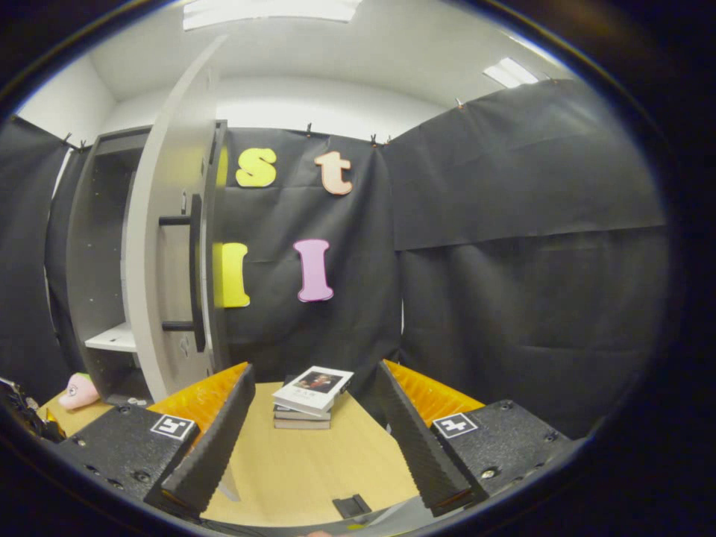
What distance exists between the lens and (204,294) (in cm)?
41.9

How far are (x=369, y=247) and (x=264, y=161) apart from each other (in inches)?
28.00

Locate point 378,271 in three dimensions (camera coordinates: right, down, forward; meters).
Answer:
(0.102, 0.018, 1.172)

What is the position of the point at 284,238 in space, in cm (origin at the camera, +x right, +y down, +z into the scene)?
(-32.1, -15.4, 101.2)

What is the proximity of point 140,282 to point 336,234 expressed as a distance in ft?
3.294

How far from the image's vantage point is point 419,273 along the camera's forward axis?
3.561ft

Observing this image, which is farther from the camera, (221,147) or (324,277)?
(324,277)

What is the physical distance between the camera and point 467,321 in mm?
865

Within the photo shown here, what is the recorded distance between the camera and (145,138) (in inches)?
12.76

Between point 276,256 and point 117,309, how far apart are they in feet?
2.302

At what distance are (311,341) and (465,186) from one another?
1.013 meters

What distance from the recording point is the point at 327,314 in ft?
3.534

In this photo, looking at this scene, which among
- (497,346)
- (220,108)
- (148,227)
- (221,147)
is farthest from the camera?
(220,108)

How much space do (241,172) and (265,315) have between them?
0.759 meters

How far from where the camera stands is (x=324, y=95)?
1.148m

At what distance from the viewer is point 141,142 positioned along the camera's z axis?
328mm

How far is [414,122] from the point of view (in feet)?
4.336

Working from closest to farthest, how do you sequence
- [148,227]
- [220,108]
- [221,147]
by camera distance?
1. [148,227]
2. [221,147]
3. [220,108]

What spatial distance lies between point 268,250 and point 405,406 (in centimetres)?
99.1

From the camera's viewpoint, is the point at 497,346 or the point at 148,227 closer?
the point at 148,227

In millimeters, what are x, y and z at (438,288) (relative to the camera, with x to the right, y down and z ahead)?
(355, 94, 994)

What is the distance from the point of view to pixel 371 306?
1158mm
